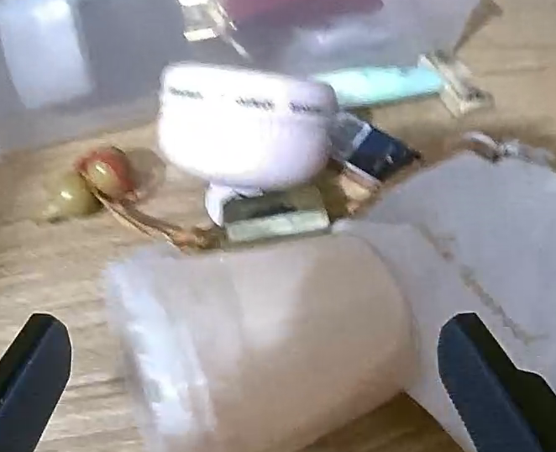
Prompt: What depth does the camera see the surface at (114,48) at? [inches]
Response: around 6.7 inches

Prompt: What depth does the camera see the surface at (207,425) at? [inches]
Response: around 3.9 inches

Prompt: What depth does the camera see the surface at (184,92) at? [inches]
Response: around 6.2 inches

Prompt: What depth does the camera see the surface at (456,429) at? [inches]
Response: around 5.6 inches

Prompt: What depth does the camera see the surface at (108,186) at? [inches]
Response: around 7.1 inches

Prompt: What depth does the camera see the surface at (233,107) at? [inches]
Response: around 6.0 inches

